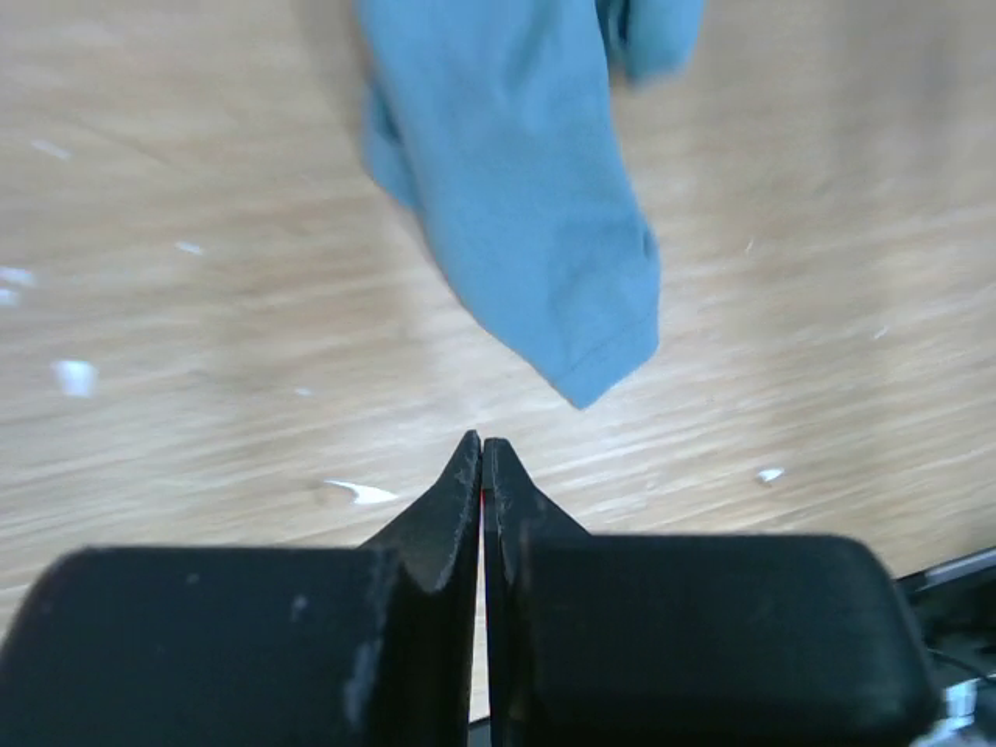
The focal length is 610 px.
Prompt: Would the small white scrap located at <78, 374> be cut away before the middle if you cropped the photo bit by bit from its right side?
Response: no

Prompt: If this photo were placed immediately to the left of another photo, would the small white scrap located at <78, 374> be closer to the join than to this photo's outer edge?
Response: no

